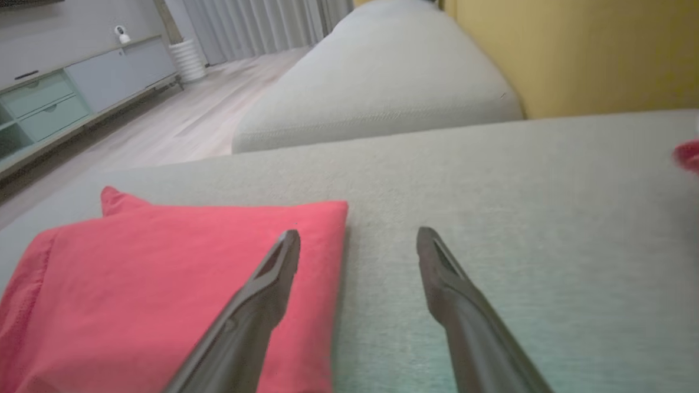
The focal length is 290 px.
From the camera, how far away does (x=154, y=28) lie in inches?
114.60

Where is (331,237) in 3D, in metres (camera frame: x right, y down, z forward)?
(-0.011, 0.025, 0.176)

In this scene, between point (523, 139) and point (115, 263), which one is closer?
point (115, 263)

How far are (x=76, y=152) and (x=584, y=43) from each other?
2624 millimetres

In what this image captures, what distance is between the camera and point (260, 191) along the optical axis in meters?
0.280

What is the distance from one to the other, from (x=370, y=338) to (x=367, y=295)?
0.95 inches

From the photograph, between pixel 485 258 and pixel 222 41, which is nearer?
pixel 485 258

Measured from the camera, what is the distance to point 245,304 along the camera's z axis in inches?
2.92

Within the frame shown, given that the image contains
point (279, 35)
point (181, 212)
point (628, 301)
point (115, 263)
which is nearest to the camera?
point (628, 301)

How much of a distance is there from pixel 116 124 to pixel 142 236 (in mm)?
2777

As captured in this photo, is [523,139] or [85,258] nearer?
[85,258]

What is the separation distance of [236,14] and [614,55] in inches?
154.44

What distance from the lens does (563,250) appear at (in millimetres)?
155

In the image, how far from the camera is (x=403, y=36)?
2.775 ft

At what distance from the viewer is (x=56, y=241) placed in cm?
18.5

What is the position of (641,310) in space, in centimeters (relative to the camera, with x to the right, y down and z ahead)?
(13.3, 5.2, 12.2)

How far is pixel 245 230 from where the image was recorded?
6.85 inches

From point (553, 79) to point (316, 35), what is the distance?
3.417m

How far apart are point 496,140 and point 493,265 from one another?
16.0cm

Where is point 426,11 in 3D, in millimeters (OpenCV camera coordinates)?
(319, -763, 1229)

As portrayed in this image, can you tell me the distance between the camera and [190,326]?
0.131 metres

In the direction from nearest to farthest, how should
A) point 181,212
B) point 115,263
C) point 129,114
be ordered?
1. point 115,263
2. point 181,212
3. point 129,114

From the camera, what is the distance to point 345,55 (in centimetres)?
76.8
